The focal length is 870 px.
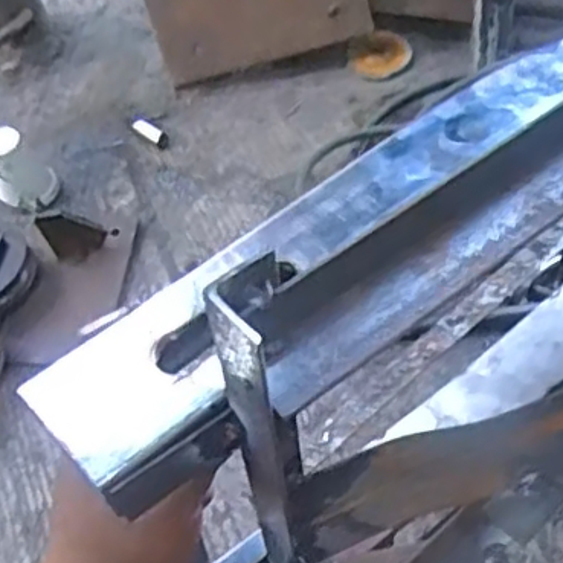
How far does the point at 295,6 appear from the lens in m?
1.288

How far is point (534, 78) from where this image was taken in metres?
0.361

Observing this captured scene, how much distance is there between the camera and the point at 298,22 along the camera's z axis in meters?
1.291

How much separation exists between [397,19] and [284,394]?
1.150 m

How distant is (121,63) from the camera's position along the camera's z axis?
138.1 centimetres

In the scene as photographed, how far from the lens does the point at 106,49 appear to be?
1.400 metres

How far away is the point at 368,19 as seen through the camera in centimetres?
127.5

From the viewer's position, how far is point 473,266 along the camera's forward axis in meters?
0.284

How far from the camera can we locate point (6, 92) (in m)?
1.404

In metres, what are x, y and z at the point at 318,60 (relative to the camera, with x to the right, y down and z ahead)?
(0.059, -0.313, 1.319)

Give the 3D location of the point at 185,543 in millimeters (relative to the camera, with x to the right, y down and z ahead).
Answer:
(-40, 110, 358)

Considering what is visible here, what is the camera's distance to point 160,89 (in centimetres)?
135.1

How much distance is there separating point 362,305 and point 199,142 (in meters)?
1.029

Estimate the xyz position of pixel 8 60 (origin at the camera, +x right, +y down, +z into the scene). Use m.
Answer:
(-0.399, -0.319, 1.415)
